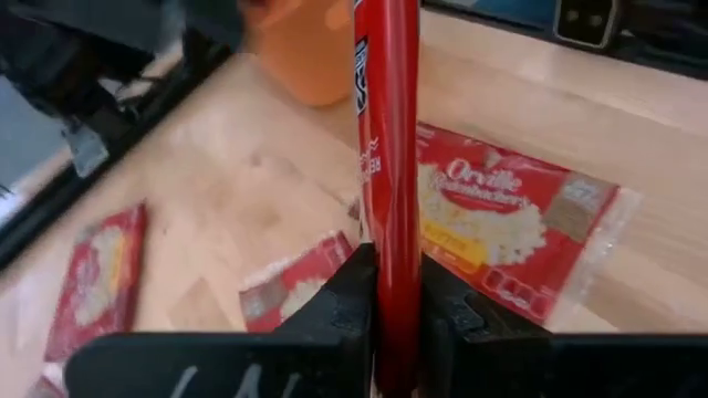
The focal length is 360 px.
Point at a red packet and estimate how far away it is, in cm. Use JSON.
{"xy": [285, 286], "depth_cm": 28.8}
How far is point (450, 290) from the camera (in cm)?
7.5
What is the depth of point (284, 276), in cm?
29.2
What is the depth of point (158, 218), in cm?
41.4
